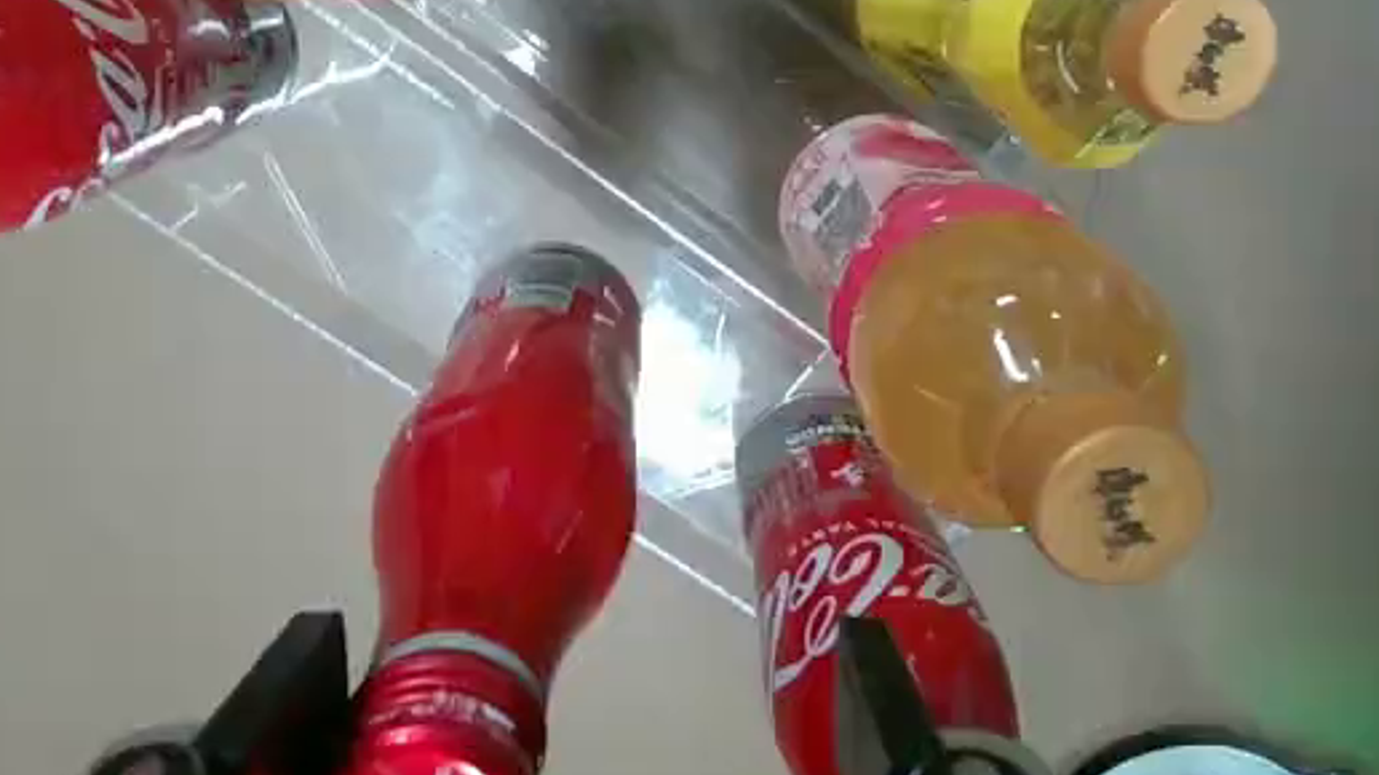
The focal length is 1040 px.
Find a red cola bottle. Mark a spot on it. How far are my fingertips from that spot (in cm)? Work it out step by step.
Where the fingertips would meet: at (596, 647), depth ≈ 15.6 cm
Red cola bottle: at (506, 477), depth ≈ 17.8 cm
Ahead = object depth − fingertip depth = 17.8 − 15.6 = 2.2 cm
Right of the fingertips ≈ -1.7 cm
Down from the fingertips ≈ -2.2 cm
Total distance = √(ahead² + right² + down²) = √(2.2² + (-1.7)² + (-2.2)²) = 3.5 cm
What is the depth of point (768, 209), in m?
0.450
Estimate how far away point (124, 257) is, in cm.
46.1
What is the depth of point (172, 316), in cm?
47.0
